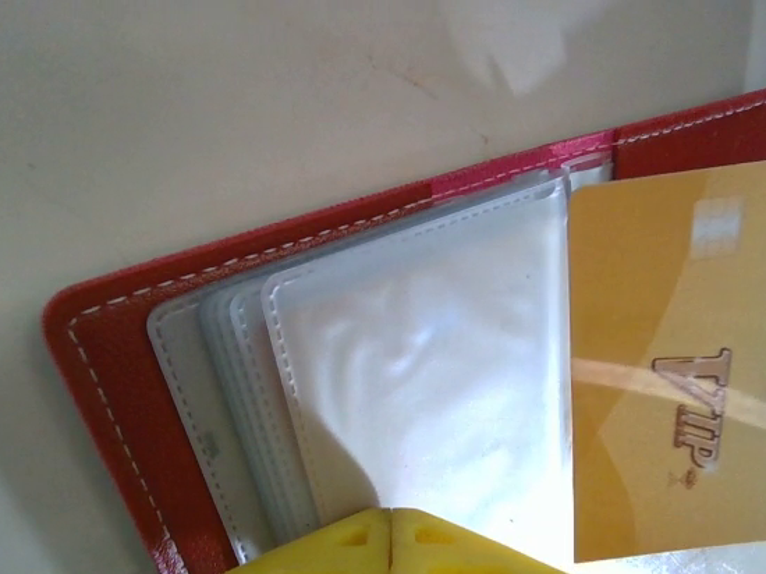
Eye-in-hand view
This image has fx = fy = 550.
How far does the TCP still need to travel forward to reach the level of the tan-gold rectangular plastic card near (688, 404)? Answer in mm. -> 24 mm
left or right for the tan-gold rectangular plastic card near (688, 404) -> right
